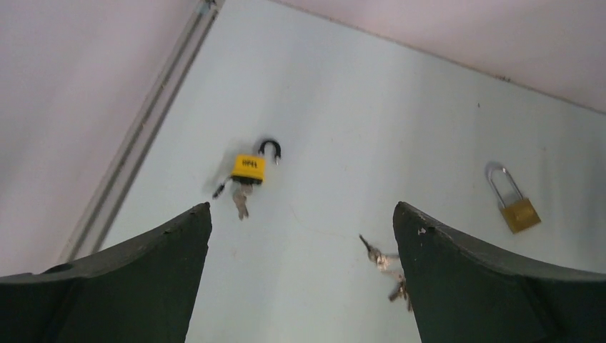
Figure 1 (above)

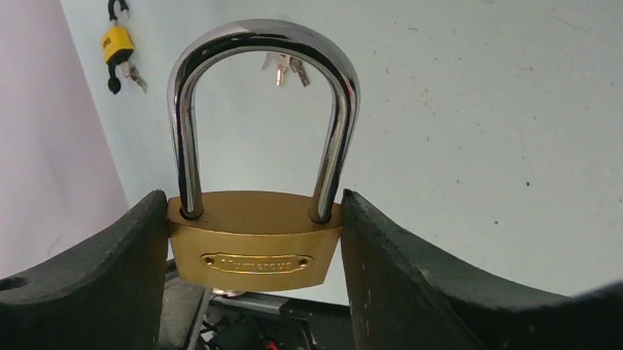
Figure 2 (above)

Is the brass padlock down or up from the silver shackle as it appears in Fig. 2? Down
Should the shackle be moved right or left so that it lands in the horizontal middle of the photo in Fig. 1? Left
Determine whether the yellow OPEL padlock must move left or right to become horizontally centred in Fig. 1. Left
